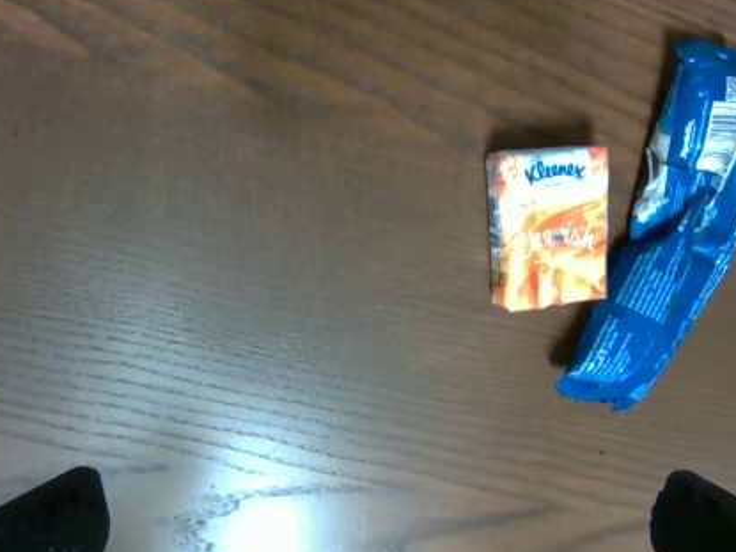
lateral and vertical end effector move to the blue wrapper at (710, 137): 15.9cm to the right, 2.1cm up
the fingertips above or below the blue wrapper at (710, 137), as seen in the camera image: below
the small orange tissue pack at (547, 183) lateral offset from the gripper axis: 7.8cm to the right
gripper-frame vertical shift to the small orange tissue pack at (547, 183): 0.4cm up
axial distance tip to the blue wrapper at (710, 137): 20.7cm
